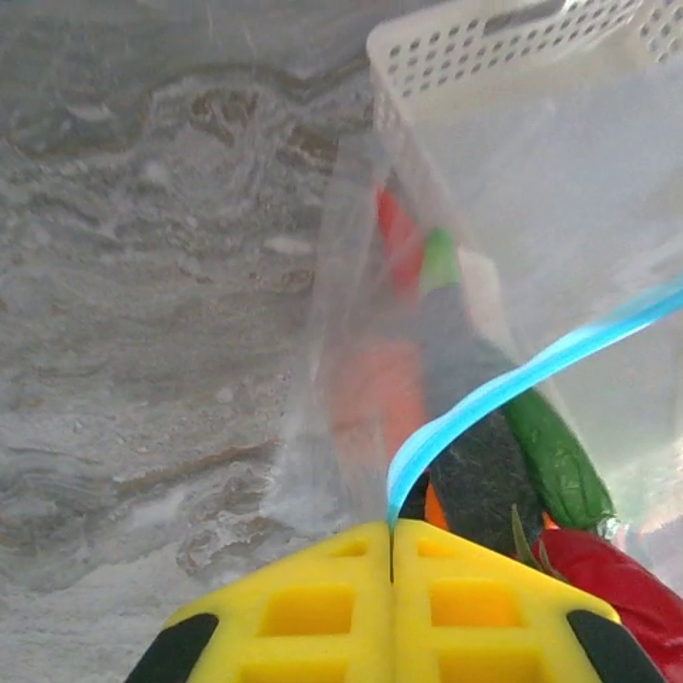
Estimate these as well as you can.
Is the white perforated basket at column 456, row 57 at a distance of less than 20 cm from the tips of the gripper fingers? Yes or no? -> no
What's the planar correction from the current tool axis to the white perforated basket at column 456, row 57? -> 4.9 cm to the right / 8.4 cm up
